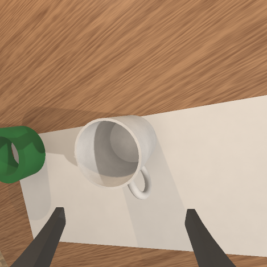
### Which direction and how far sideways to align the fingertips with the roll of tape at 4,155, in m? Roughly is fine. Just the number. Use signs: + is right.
-0.26

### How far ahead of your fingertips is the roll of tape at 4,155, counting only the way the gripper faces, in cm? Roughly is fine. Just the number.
25

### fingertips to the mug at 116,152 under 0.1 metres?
no

